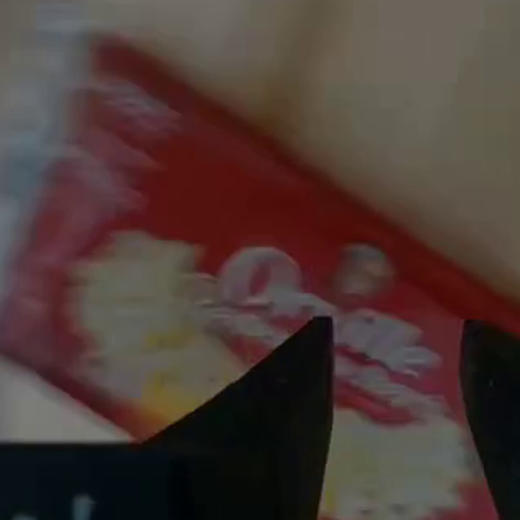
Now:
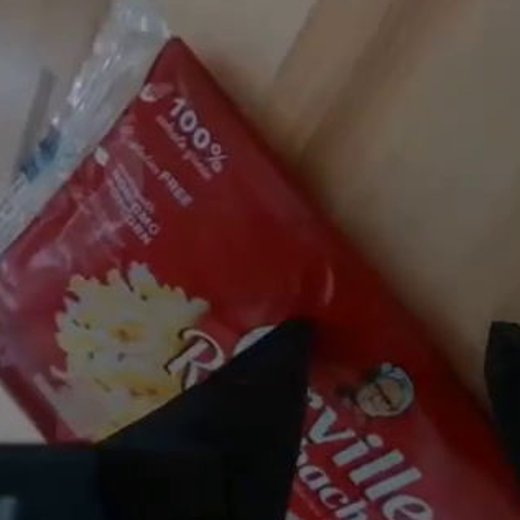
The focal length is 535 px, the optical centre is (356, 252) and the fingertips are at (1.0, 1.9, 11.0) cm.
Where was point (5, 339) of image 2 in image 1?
[39, 342]
